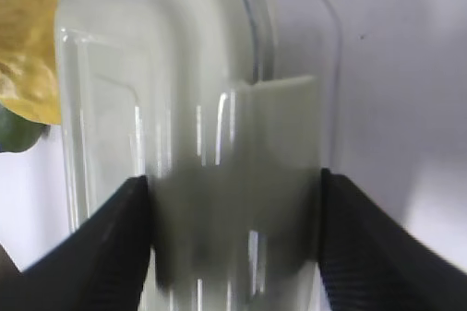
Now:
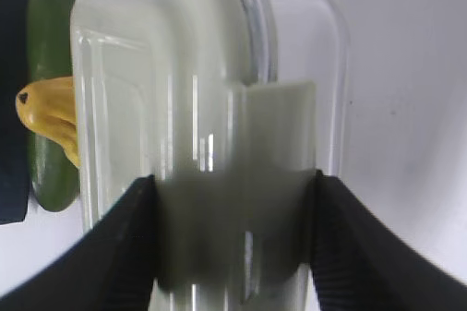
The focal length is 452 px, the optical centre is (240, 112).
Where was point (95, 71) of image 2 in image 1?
moved
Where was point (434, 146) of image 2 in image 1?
[418, 80]
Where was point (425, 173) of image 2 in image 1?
[406, 117]
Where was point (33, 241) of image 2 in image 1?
[9, 181]
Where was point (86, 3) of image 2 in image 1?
moved
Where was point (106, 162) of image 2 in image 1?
moved
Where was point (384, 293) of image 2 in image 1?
on the gripper
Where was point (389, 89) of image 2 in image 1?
[363, 3]
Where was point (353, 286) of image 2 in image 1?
on the gripper
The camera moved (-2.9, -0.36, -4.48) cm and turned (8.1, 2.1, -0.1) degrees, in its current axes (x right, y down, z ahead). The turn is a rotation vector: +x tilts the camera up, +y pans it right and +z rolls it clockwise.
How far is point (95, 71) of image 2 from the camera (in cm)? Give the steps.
Same point in image 1: it moved, so can't triangulate
Depth ≈ 14.0 cm
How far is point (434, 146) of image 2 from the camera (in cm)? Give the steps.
Same point in image 1: (418, 80)
Lens distortion: small
Without the rotation = (418, 80) rotated by (-8.1, -2.1, 0.1) degrees = (399, 144)
Shift in x = 399 - 434 = -35 px
Pixels from centre = 399 - 240 = 159 px
Depth = (focal length · move right - pixels from centre · move ahead) / shift = (452 · (-2.9) - 159 · (-4.48)) / (-35) = (-1310.8 - (-712.32)) / (-35) = -598.48 / (-35) = 17.1 cm
